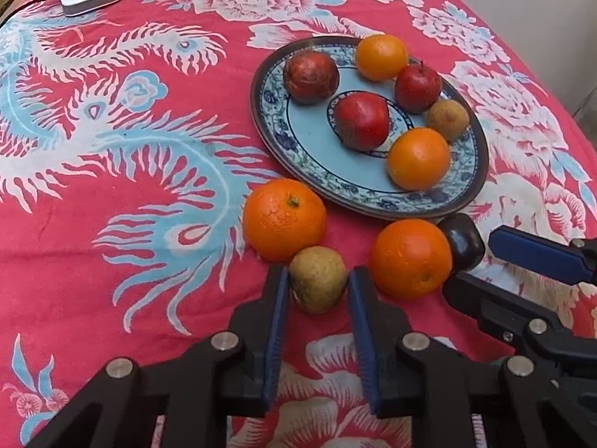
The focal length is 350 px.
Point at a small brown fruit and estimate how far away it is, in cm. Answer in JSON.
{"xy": [318, 279], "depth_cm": 11.8}
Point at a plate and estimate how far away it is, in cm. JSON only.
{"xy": [273, 117], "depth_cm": 18.4}
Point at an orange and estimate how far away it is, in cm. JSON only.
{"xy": [411, 257], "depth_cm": 13.0}
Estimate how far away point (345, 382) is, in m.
0.121
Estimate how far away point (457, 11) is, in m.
0.391
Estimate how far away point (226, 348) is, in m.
0.076
